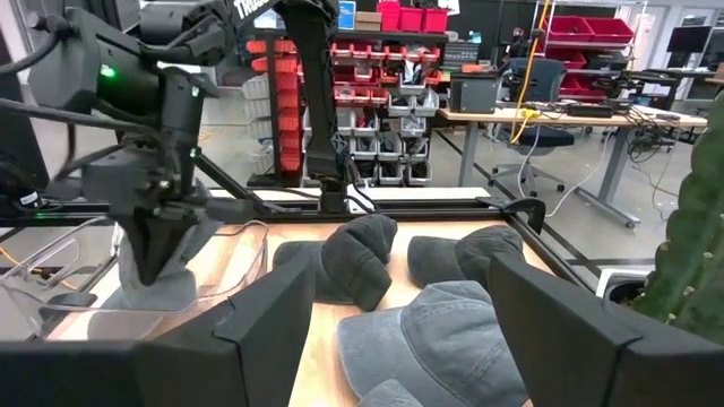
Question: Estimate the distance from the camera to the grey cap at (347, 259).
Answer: ~0.513 meters.

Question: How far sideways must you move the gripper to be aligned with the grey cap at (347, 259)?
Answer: 0.035 meters left.

